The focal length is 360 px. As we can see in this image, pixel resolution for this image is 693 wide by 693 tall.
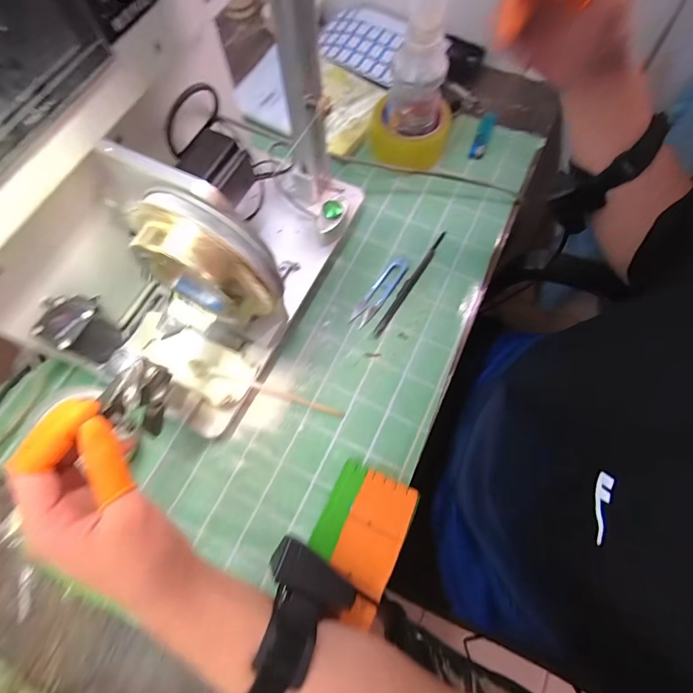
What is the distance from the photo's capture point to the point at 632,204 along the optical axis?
1.245 feet

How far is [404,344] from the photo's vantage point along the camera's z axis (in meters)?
0.415

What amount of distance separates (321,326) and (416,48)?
0.306 m

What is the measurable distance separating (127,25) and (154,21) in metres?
0.023

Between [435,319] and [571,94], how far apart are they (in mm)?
234

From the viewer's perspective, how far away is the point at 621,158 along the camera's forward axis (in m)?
0.352

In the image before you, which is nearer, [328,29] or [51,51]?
[51,51]

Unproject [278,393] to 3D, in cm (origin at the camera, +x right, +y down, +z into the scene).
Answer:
(-7.3, 5.1, 39.2)

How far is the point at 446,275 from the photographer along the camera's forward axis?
0.443 m

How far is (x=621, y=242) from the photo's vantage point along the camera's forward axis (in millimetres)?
404

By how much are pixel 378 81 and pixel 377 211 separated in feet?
0.702

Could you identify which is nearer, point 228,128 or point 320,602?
point 320,602

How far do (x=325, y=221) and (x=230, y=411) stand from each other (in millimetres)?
231

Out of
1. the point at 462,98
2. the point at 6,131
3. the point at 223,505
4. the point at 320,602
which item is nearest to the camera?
the point at 6,131

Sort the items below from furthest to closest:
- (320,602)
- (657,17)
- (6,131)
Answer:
(657,17) → (320,602) → (6,131)

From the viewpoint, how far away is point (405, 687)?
9.80 inches

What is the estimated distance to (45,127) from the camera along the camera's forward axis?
237 mm

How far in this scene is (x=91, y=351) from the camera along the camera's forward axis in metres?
0.335

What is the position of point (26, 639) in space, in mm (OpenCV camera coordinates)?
(-290, 265, 323)

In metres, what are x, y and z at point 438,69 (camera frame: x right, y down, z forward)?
(0.100, -0.302, 0.401)

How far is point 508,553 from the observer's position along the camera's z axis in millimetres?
376

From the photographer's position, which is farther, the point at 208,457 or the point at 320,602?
the point at 208,457

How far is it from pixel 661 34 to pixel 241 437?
0.653 m
